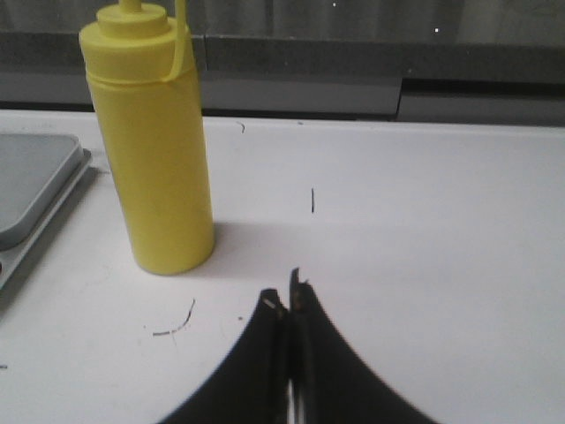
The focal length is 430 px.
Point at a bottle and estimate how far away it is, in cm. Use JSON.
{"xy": [154, 146], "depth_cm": 25.9}
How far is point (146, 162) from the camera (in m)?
0.27
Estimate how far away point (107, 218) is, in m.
0.38
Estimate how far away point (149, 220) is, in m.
0.29
